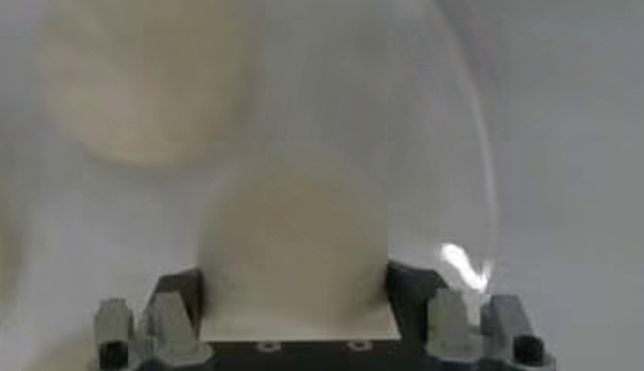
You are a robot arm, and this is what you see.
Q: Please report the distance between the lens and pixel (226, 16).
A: About 25.0 centimeters.
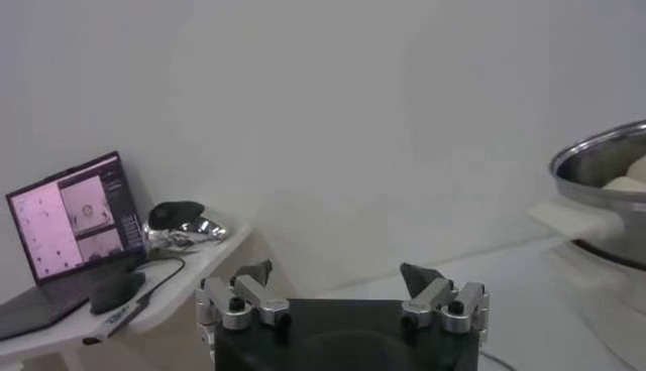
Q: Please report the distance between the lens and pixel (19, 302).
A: About 72.3 centimeters.
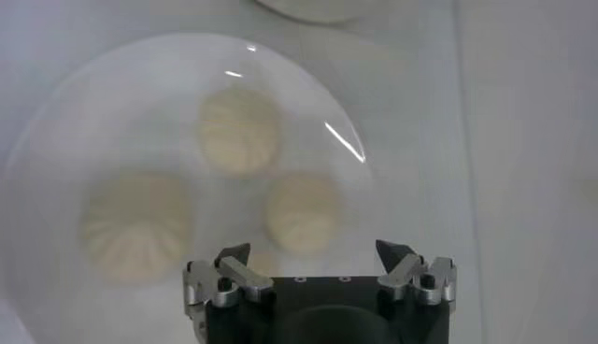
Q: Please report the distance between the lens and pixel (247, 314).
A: About 14.0 centimeters.
